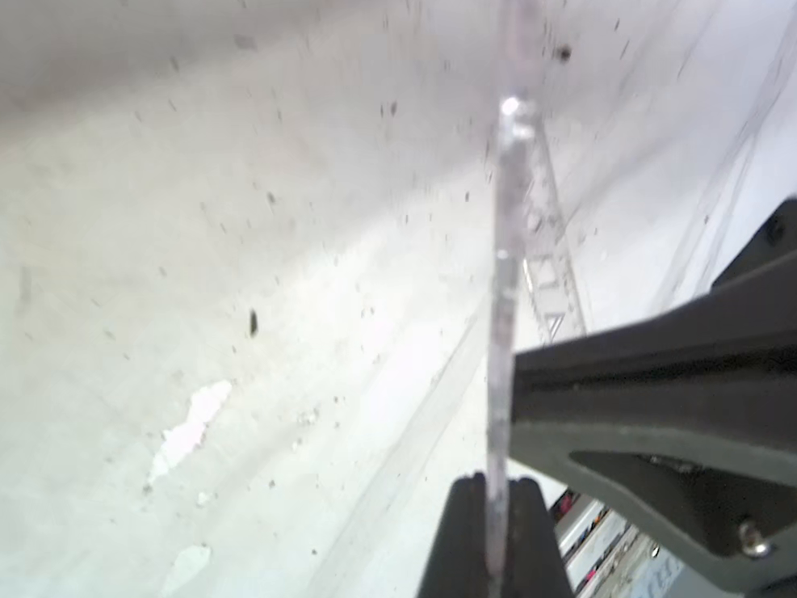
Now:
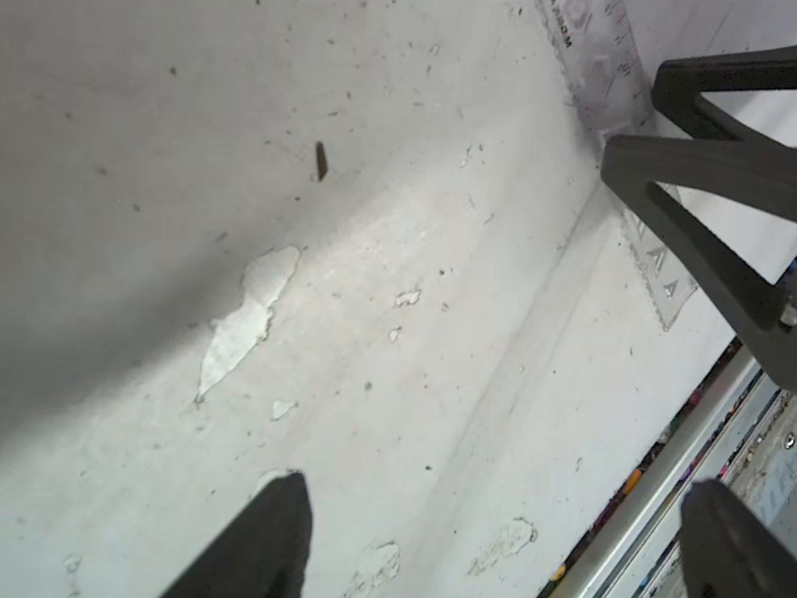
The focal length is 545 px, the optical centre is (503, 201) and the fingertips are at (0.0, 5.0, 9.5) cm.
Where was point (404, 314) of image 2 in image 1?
[304, 430]
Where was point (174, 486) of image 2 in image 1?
[120, 552]
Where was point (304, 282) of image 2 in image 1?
[232, 406]
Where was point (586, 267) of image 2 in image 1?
[455, 397]
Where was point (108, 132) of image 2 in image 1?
[117, 311]
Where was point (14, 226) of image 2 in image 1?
[49, 369]
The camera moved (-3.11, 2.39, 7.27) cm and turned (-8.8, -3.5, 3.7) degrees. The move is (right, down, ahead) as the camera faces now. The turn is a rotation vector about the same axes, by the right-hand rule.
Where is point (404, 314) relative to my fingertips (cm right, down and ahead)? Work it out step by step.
In image 1: (304, 430)
Lens distortion: small
With the camera's turn undone = (304, 430) rotated by (8.8, 3.5, -3.7) degrees = (361, 344)
Disparity in x = 361 - 404 = -43 px
Pixels from centre = 361 - 503 = -142 px
Depth = (focal length × move right - pixels from centre × move ahead) / disparity = (545 × (-3.11) - (-142) × 7.27) / (-43) = (-1694.95 - (-1032.34)) / (-43) = -662.61 / (-43) = 15.4 cm
Right of the camera ≈ -2.8 cm
Down from the camera ≈ 3.0 cm
From the fingertips = (right, down, depth) - fingertips = (-2.8, 3.0, 15.4) - (0.0, 5.0, 9.5) = (-2.8, -2.0, 5.9) cm
Would the fingertips close on that exact spot? no
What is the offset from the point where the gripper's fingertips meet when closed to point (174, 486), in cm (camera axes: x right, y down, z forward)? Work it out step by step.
In image 1: (120, 552)
Lens distortion: small, but non-square pixels can throw off triangulation
Depth by eye ≈ 12.2 cm
Right of the camera ≈ -7.4 cm
Down from the camera ≈ 6.0 cm
From the fingertips = (right, down, depth) - fingertips = (-7.4, 6.0, 12.2) - (0.0, 5.0, 9.5) = (-7.4, 1.0, 2.7) cm
Would the fingertips close on that exact spot? no
